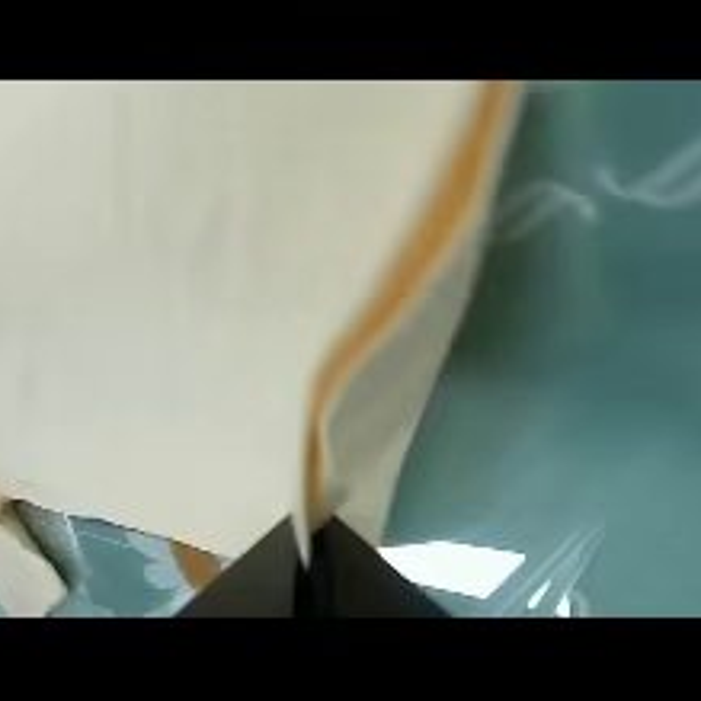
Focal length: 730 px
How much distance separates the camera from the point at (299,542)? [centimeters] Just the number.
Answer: 17.0
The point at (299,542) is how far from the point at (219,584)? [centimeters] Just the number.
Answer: 3.1
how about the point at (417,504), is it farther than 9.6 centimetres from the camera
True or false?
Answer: true
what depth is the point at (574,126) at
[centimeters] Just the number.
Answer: 15.2
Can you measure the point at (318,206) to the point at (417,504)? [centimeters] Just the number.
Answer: 9.1
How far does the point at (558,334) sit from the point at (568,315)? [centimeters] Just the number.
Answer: 0.5
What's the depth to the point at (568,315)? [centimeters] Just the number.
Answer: 16.8
